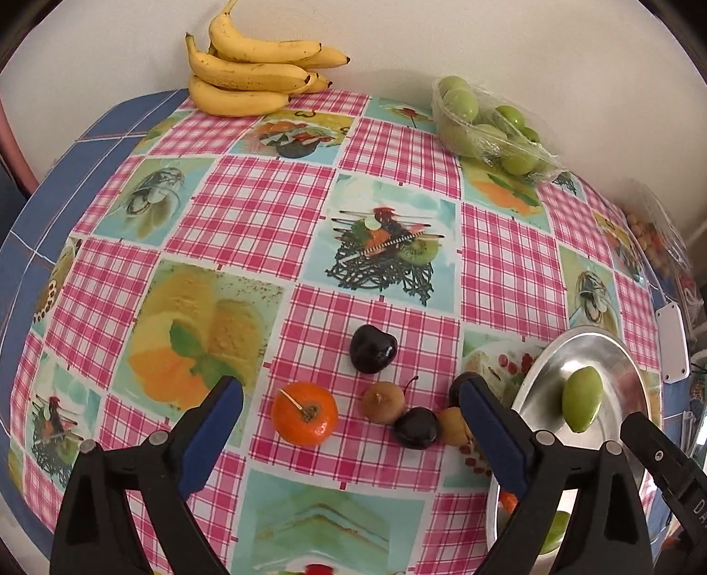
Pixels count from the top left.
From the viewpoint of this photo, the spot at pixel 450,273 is 8.6 inches away.
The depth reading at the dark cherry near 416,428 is 5.6 inches.
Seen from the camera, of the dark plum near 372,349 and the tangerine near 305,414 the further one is the dark plum.
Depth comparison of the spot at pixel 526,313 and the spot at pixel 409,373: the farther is the spot at pixel 526,313.
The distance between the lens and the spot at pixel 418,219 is 9.4 inches.
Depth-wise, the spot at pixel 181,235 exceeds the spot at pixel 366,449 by 2.1 inches.
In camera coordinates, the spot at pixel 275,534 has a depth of 4.7 inches.
